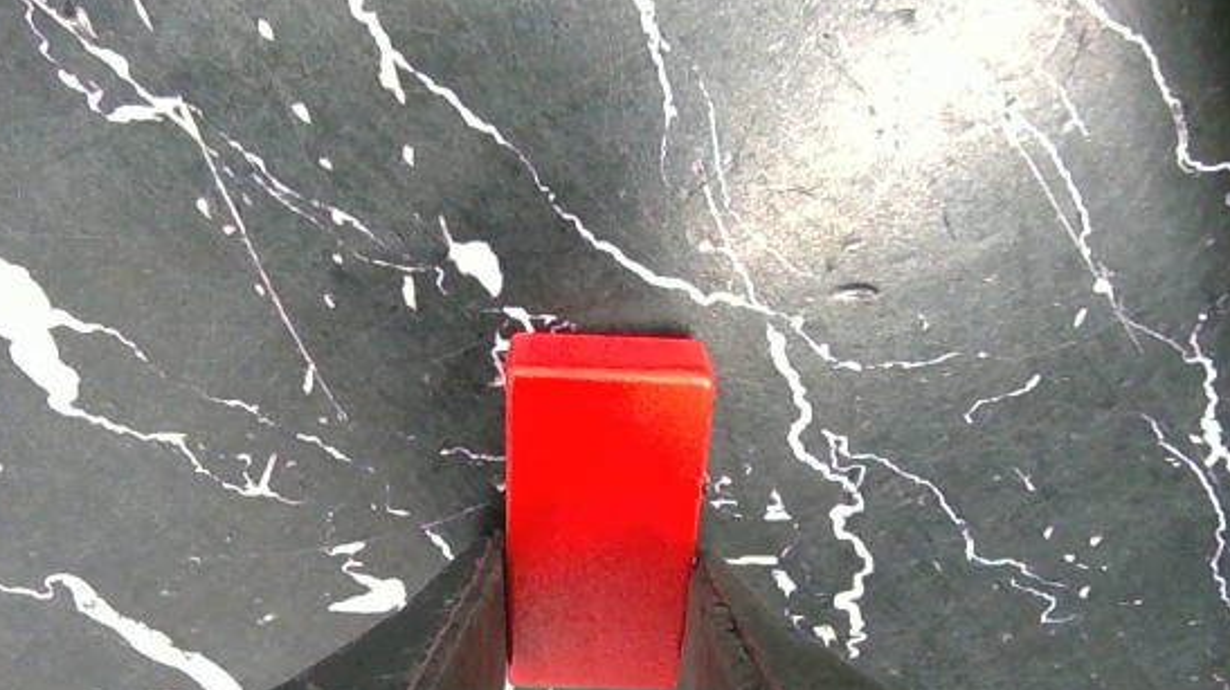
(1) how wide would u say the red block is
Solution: Approximately 28 mm
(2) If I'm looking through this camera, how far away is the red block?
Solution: Approximately 122 mm
